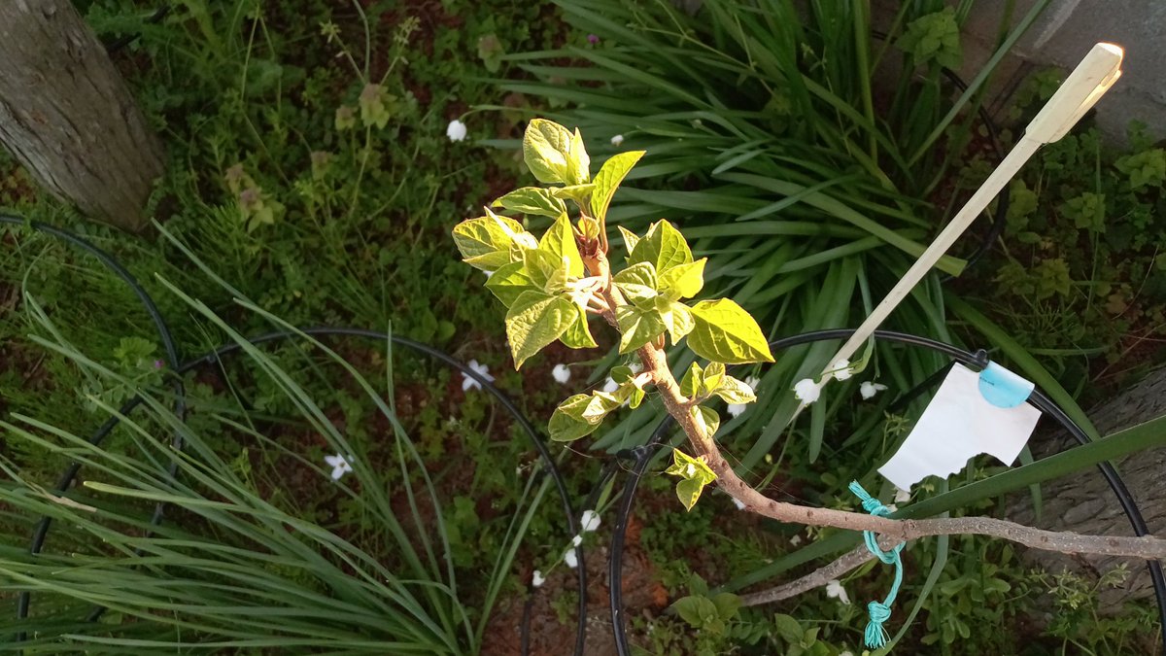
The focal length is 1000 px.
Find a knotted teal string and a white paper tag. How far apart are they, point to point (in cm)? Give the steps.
Knotted teal string: pixel (886, 557), depth: about 58.4 cm
White paper tag: pixel (960, 431), depth: about 62.7 cm
Difference across the image: about 9.1 cm
Depth difference = 62.7 - 58.4 = 4.3 cm
Distance = sqrt(difference across the image^2 + depth difference^2) = sqrt(9.1^2 + 4.3^2) = 10.1 cm
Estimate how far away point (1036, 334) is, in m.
0.845
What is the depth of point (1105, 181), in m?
0.854
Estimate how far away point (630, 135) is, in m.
0.851
